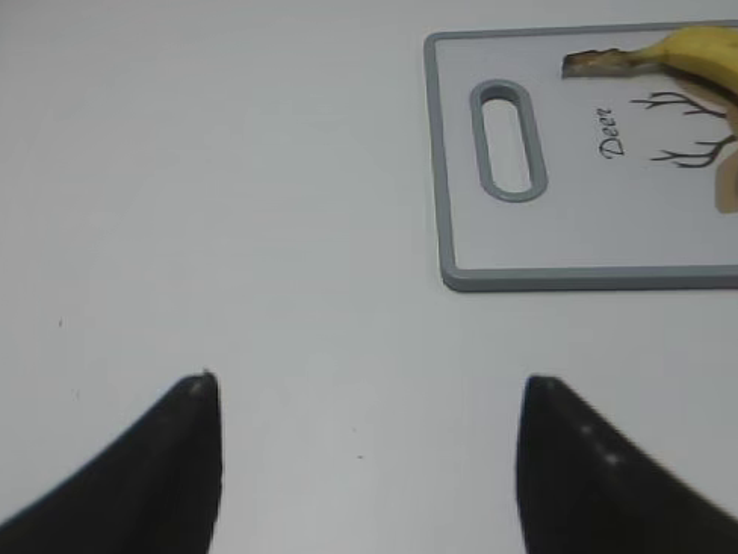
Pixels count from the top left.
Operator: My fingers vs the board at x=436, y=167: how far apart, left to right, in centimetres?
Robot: Right: 4.7 centimetres.
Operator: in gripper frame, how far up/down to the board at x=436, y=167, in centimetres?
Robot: Down: 5.1 centimetres.
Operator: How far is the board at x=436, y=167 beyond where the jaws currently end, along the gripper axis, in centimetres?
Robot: About 34.6 centimetres.
